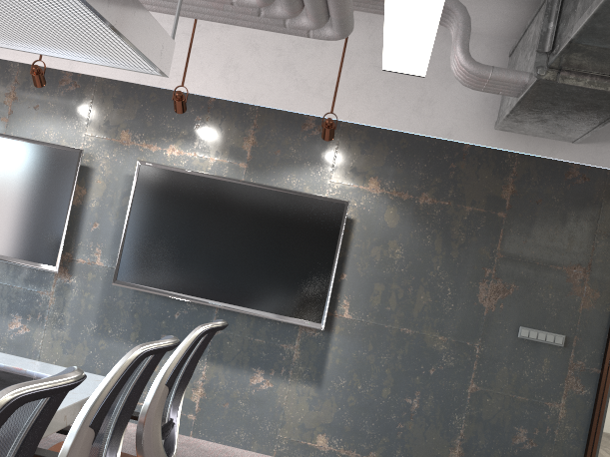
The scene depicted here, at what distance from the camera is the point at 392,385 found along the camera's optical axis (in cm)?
649

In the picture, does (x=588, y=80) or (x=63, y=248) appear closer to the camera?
(x=588, y=80)

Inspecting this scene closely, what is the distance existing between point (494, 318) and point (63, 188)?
10.9 ft

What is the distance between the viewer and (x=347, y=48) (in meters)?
6.62

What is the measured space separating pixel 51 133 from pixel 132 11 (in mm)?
3110

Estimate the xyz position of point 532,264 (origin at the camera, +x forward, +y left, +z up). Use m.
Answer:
(6.45, -1.63, -0.26)

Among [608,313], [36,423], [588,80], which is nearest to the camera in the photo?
[36,423]

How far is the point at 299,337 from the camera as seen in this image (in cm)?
656

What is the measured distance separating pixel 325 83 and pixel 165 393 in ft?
11.9

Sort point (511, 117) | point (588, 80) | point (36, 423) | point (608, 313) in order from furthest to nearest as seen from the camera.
point (608, 313), point (511, 117), point (588, 80), point (36, 423)

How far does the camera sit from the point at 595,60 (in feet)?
13.9

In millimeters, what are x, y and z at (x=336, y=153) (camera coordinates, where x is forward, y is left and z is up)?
(6597, -235, 559)

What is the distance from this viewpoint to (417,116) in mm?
6561

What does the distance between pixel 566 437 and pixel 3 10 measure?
4729 mm

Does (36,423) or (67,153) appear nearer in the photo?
(36,423)

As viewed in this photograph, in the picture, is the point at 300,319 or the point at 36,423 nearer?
the point at 36,423

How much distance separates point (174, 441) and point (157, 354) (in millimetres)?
1021

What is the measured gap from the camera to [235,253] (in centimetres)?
649

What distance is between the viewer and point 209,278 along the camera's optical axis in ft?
21.3

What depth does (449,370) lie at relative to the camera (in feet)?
21.2

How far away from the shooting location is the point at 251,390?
6.57 meters

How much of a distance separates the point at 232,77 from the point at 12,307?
96.7 inches

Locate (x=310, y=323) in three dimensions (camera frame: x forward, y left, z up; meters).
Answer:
(6.42, -0.04, -0.69)
